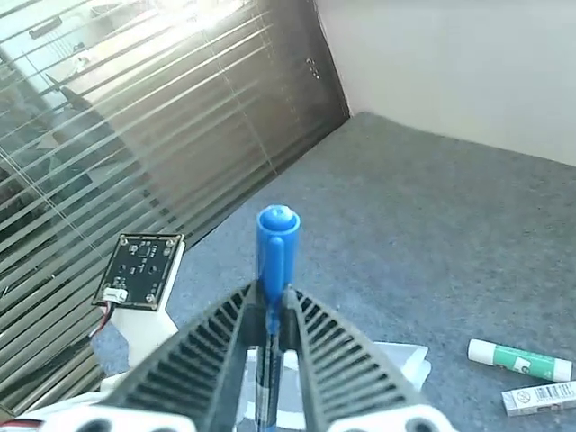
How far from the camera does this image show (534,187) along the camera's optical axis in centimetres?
50.4

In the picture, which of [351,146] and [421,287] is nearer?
[421,287]

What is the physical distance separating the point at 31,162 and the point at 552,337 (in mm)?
659

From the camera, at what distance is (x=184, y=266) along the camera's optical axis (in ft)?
2.16

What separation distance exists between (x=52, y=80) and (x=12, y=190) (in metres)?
0.16

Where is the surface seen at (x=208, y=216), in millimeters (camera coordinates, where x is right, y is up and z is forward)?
(-166, 0, 742)

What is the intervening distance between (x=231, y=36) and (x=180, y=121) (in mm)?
158

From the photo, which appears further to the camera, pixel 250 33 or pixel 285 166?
pixel 285 166

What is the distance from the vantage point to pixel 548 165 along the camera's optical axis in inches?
20.44

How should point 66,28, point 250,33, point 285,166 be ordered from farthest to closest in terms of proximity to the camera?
1. point 285,166
2. point 250,33
3. point 66,28

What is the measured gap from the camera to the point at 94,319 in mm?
689

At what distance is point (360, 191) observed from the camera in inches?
24.49

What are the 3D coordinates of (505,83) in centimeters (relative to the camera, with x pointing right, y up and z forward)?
(25.5, 16.5, 50.3)

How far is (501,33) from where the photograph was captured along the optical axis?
463mm

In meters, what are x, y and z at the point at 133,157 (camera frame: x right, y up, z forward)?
(-0.259, 0.093, 0.637)

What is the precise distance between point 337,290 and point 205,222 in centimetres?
33.3

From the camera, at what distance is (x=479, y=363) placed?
385 millimetres

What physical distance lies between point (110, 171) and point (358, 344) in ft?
2.03

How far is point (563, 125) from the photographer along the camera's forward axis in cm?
48.1

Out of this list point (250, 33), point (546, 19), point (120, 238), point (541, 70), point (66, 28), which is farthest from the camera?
point (250, 33)

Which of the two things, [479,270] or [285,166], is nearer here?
[479,270]

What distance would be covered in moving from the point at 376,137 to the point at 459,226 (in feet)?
0.85

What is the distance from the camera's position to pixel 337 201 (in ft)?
2.06
